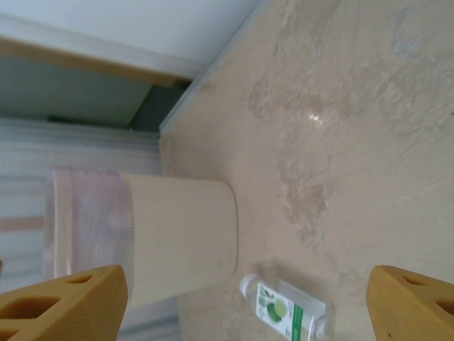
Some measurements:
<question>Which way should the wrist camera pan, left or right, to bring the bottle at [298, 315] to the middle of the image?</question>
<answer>Right.</answer>
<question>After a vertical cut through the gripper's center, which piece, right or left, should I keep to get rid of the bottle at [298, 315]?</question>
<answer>Left.</answer>
